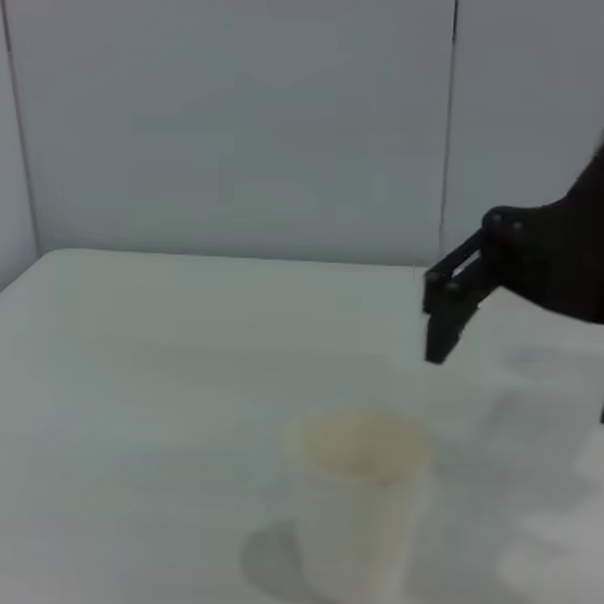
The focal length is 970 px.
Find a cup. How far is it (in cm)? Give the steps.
Position in the image: (359, 499)
Opposite edges: (356, 406), (371, 603)
Apparent size = √((371 − 356)² + (603 − 406)²) = 198 px
Real size ≈ 9.5 cm
Depth = focal length × real size ÷ apparent size = 970 × 9.5 ÷ 198 = 46.5 cm
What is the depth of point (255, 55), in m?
0.806
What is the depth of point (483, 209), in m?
0.832
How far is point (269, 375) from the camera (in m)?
0.692
